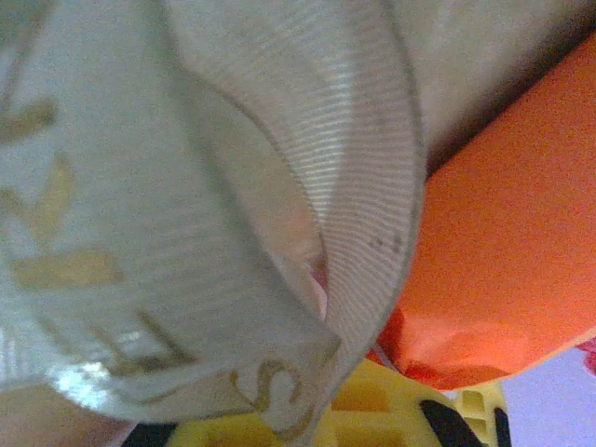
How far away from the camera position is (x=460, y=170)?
4.55 inches

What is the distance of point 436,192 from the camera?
0.389 ft

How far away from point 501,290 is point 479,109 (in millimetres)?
61

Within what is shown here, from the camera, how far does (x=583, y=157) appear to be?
0.098 metres

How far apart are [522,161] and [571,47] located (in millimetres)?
63

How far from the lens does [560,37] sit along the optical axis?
12.0 centimetres

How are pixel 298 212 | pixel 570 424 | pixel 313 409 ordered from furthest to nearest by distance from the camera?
pixel 570 424, pixel 298 212, pixel 313 409

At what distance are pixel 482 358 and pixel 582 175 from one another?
63 mm

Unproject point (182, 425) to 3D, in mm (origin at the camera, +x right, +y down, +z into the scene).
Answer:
(-18, 32, 57)

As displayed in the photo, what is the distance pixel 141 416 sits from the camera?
0.058m

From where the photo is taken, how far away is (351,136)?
0.073 m

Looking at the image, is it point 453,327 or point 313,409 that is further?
point 453,327

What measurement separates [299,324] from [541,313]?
82mm

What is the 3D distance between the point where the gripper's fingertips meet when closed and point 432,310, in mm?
48

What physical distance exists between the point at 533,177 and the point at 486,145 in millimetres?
17

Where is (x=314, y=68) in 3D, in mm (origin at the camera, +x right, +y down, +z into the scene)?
(3, -29, 68)

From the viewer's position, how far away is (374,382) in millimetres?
70

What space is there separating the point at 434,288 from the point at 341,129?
2.70 inches

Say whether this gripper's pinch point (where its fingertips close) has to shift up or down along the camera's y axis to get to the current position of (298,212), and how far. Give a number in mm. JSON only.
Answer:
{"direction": "up", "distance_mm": 33}

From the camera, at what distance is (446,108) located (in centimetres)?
10.9

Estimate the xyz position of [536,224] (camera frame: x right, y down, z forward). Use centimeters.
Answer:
(6.8, 0.0, 10.4)

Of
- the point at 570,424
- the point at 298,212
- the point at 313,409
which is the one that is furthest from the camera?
the point at 570,424

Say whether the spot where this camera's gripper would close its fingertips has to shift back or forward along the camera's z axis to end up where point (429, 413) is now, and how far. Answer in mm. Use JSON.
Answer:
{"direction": "back", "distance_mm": 36}

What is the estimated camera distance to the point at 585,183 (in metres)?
0.098

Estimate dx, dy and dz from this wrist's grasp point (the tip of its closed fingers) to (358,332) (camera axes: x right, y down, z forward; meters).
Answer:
(0.011, -0.008, -0.022)

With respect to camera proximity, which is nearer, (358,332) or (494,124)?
(358,332)
